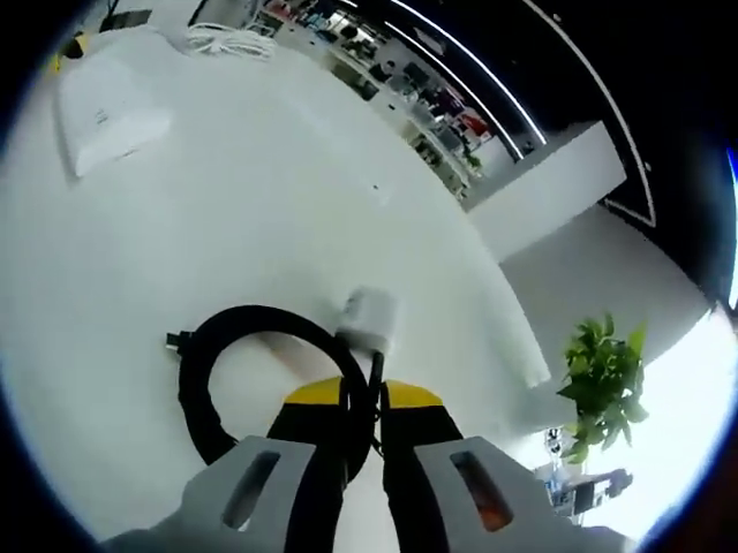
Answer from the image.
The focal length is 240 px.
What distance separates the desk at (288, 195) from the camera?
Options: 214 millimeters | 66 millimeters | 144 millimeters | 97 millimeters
214 millimeters
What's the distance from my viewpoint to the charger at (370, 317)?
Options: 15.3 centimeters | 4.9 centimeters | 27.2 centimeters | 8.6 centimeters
15.3 centimeters
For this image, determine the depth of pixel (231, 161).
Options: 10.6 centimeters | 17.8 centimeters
17.8 centimeters
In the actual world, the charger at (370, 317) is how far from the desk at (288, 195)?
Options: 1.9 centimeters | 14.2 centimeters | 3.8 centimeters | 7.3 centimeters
14.2 centimeters
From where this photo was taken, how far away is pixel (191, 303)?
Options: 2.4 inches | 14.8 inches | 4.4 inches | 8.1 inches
4.4 inches
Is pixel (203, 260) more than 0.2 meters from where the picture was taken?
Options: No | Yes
No
